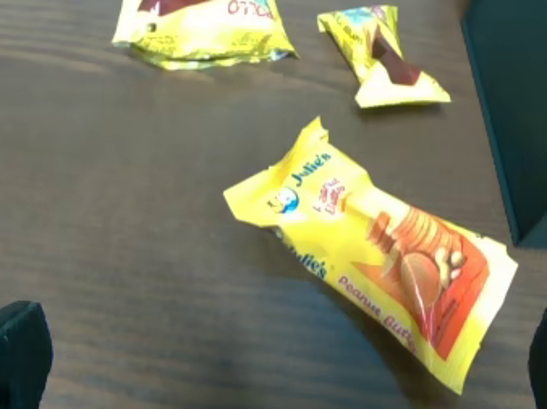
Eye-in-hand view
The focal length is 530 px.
The TCP must translate sideways to align with the yellow Apollo cake packet at <191, 26>, by 5.4 centimetres left.
The forward distance from the fingertips along the gripper's axis to the yellow Apollo cake packet at <191, 26> is 22.7 centimetres.
